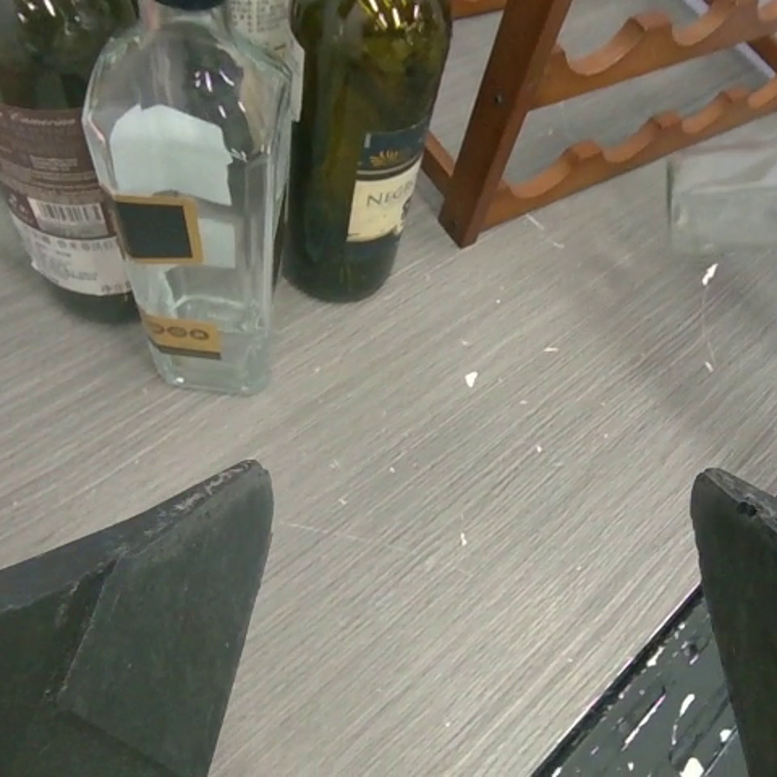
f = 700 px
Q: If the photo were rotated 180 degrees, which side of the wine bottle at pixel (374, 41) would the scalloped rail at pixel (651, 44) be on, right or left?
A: left
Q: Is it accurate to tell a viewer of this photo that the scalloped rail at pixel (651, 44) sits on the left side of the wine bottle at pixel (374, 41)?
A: no
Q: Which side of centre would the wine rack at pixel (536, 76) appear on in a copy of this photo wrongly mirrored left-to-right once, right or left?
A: left
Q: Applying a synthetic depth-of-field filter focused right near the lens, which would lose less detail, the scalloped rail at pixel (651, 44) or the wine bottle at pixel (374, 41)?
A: the wine bottle
